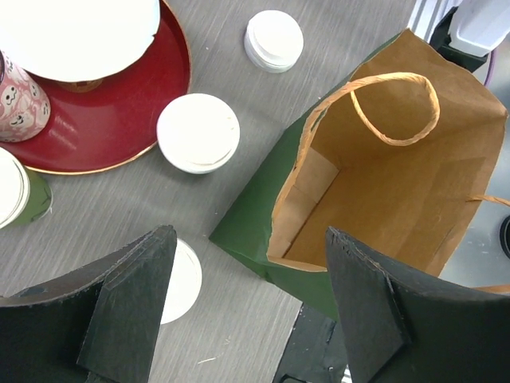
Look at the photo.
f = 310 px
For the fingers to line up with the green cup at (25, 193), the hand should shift 8.5 inches to the left.
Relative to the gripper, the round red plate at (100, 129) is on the left.
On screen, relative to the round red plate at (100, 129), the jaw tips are lower.
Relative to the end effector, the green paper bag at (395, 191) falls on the right.
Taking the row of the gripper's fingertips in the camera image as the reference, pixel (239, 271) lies below it.
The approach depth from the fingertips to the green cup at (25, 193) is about 4.3 inches.
